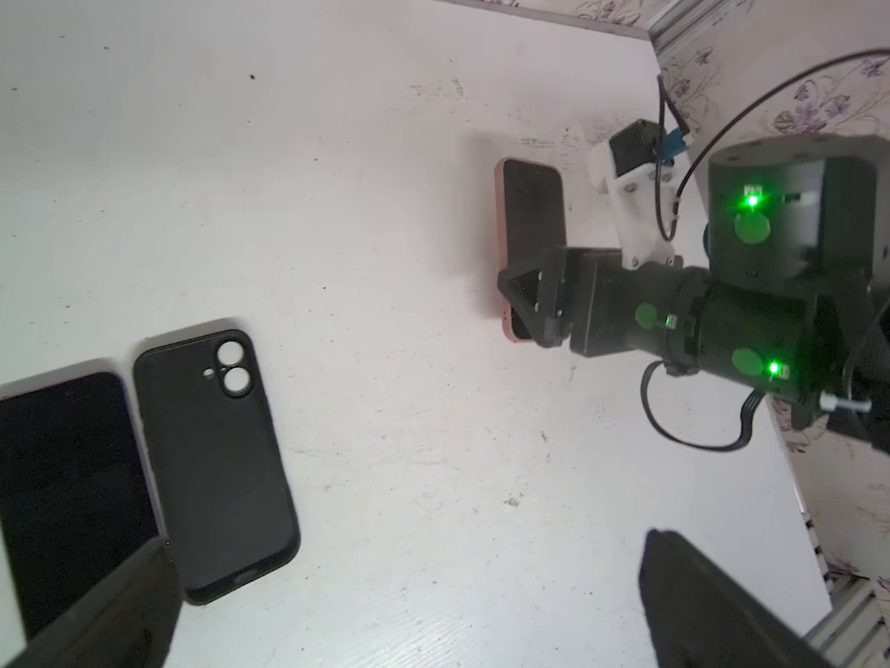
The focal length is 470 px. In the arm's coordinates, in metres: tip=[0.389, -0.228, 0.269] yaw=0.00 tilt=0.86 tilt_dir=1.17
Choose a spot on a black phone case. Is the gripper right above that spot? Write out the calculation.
Black phone case: at (230, 518)
Going straight down, the gripper lands at: (252, 490)
Error right in the image ≈ -0.012 m
Error up in the image ≈ -0.016 m
Image right, in the arm's axes = (cos(yaw), sin(yaw)) = (cos(0.00), sin(0.00)) = (1.000, 0.000)
Image up, in the arm's axes = (-sin(yaw), cos(yaw)) = (0.000, 1.000)
Move = error right * image right + error up * image up = -0.012 * (1.000, 0.000) + (-0.016) * (0.000, 1.000) = (-0.012, -0.016) m
New position = tip + move = (0.389, -0.228) + (-0.012, -0.016) = (0.377, -0.244) m
Length of the move = sqrt((-0.012)^2 + (-0.016)^2) = 0.02000 m
Lined up (within 0.02 m)? 0.02000 >= 0.02, so no
